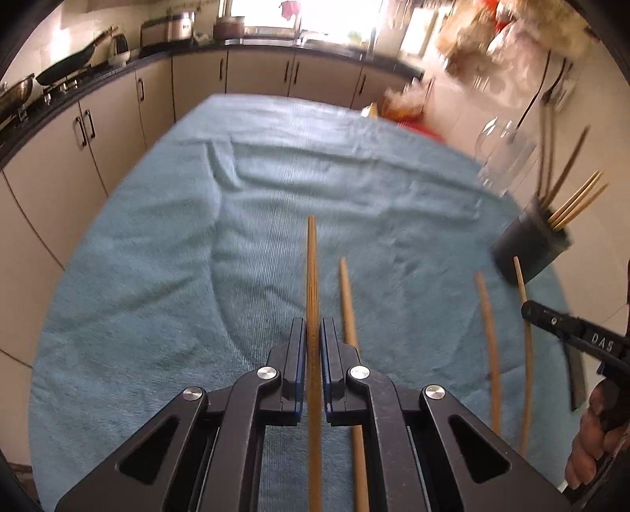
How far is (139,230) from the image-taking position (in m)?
0.172

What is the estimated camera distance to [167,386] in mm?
115

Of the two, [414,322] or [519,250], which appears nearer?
[414,322]

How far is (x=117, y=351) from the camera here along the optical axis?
11.4 centimetres

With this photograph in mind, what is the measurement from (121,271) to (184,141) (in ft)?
0.684

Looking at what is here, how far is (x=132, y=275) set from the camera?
0.488ft

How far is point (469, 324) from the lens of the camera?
0.613 feet

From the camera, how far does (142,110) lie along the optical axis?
31.89 inches

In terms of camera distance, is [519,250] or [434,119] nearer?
[519,250]

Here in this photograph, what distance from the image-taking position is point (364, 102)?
3.781ft

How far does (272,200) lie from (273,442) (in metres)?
0.199

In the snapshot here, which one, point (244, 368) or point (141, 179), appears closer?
point (244, 368)

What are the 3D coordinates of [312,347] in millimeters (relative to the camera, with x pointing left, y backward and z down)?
(0, -113, 41)

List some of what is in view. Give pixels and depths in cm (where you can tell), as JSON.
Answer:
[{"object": "rumpled light blue towel", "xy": [165, 243], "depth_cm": 17.2}, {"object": "wok", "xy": [67, 65]}, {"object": "clear glass", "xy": [499, 157]}, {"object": "chopstick", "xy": [312, 275]}]

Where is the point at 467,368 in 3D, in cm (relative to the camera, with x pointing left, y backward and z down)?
(-13.1, -16.0, 9.0)

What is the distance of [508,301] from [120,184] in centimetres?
47.2

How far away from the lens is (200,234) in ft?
0.606

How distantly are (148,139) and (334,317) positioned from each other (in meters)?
1.402
